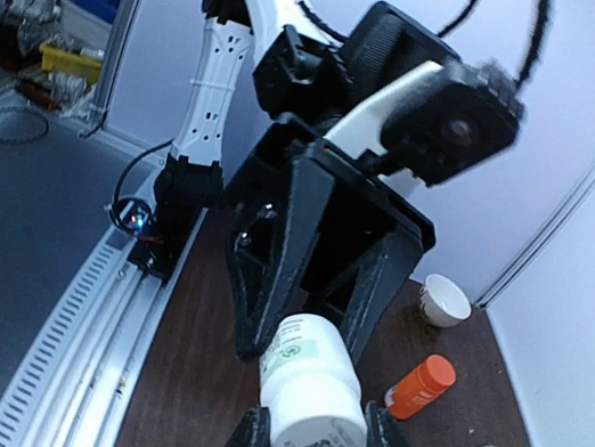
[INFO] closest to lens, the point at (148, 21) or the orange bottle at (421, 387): The orange bottle at (421, 387)
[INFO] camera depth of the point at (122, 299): 0.465 meters
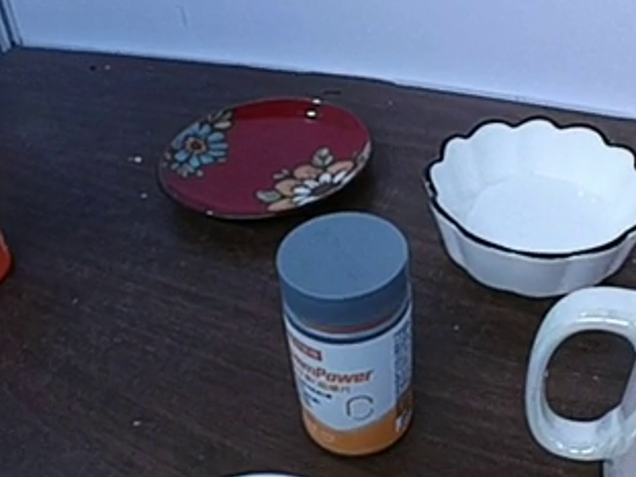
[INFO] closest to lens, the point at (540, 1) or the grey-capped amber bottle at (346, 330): The grey-capped amber bottle at (346, 330)
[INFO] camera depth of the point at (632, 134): 0.504 meters
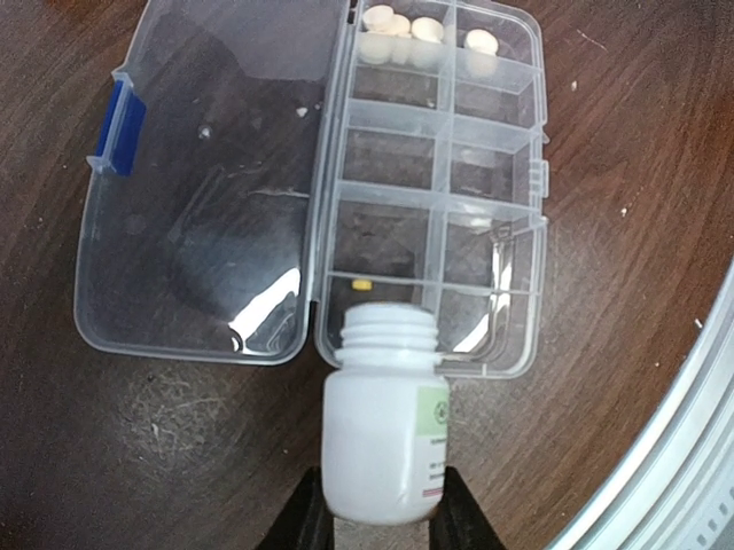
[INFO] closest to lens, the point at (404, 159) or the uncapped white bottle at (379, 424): The uncapped white bottle at (379, 424)
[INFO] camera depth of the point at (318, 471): 0.087 meters
